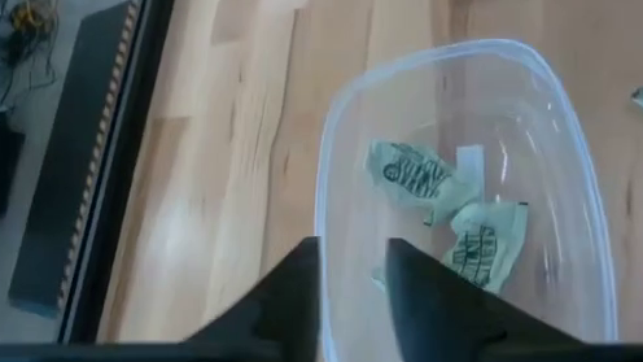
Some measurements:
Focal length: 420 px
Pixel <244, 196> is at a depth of 0.256 m.
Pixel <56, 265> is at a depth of 1.744 m.
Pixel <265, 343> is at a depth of 0.056 m.
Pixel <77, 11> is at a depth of 2.227 m.
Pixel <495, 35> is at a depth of 0.204 m.
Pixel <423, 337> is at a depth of 0.079 m.
